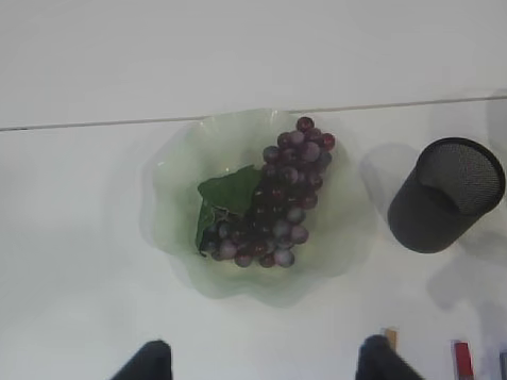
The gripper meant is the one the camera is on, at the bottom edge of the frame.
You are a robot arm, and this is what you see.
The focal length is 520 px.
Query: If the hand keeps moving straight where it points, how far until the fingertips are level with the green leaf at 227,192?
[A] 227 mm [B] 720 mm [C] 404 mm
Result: C
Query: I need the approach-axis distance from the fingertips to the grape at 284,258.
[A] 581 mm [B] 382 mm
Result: B
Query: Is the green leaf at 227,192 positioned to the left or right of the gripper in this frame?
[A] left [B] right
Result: A
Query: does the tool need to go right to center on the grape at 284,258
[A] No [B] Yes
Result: B
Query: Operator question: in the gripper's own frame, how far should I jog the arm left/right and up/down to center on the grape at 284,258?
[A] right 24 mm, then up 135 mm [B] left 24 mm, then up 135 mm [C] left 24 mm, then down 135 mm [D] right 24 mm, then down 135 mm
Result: D
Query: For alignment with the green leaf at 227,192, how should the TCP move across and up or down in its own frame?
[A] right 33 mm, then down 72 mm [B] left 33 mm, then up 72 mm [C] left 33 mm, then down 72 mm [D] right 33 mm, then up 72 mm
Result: C
